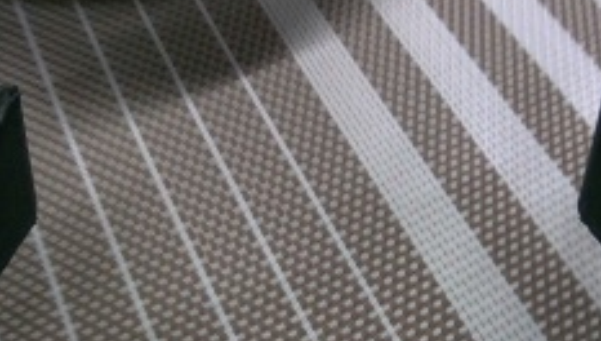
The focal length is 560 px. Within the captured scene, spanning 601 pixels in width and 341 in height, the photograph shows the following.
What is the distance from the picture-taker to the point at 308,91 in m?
0.119

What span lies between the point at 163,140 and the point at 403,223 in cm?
5.1

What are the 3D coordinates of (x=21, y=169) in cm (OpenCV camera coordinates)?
(-4.1, 0.0, 8.1)

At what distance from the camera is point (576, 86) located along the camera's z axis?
0.120 meters

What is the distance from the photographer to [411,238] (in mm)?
109

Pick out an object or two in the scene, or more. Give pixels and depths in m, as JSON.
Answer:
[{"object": "striped placemat", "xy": [305, 231], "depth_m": 0.109}]

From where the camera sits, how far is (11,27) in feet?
0.403

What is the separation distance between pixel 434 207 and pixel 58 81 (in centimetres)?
8.4

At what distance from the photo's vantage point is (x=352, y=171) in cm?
11.3

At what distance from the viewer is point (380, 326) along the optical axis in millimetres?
104

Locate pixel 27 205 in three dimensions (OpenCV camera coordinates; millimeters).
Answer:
(-41, 5, 82)

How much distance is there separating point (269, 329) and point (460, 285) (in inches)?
1.40

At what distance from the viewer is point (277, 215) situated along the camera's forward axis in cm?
11.0

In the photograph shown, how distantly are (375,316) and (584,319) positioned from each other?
0.037 meters

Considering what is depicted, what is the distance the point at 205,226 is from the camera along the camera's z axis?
10.9cm
